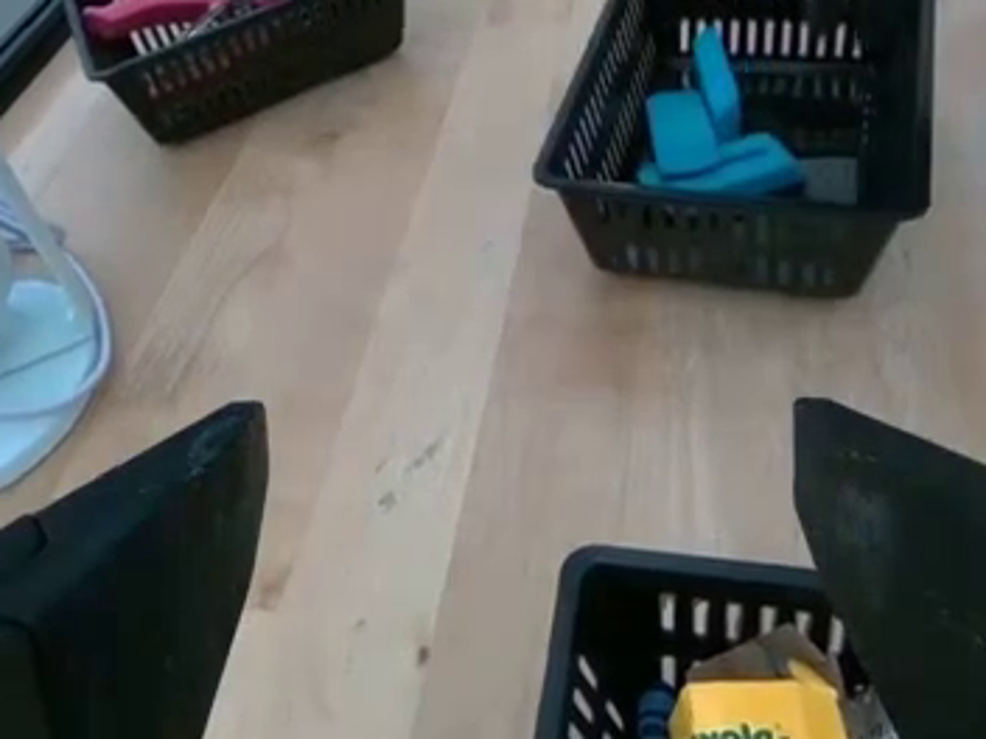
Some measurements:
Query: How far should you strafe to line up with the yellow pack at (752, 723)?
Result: I'd say 5.0 cm right.
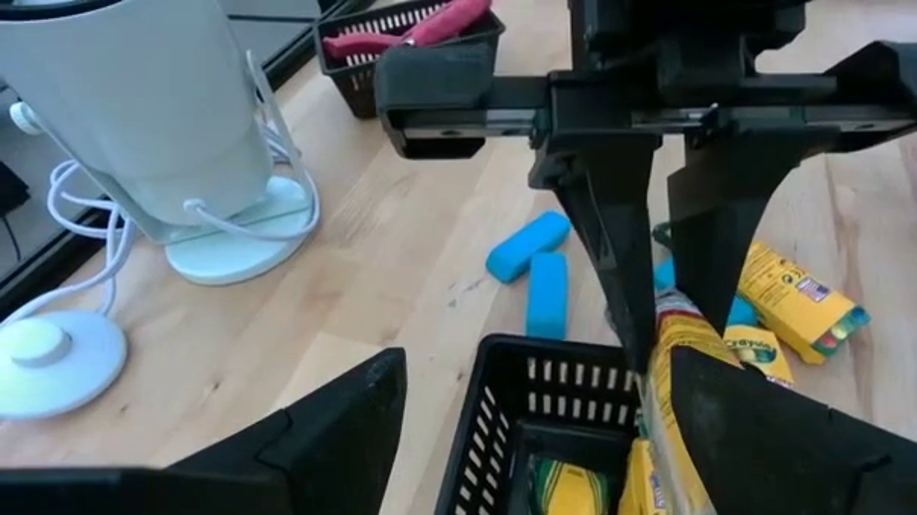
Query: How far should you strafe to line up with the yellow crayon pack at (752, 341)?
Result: I'd say 12.0 cm right.
